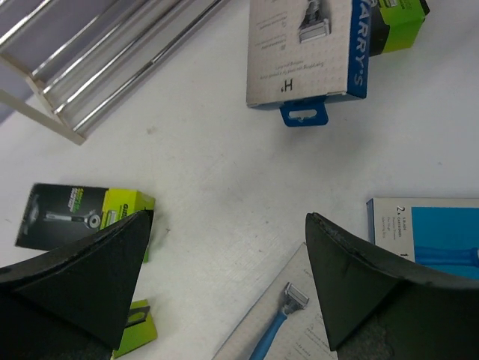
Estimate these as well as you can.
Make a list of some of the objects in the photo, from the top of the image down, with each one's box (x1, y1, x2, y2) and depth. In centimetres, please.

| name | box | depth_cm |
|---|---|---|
| black and green box | [370, 0, 430, 56] | 38.3 |
| white and blue razor box | [246, 0, 370, 127] | 24.9 |
| metal wire rack | [0, 0, 227, 145] | 55.5 |
| black and green box | [16, 184, 155, 250] | 41.9 |
| white and blue razor box | [367, 198, 479, 280] | 32.0 |
| black and green box | [112, 300, 157, 358] | 34.6 |

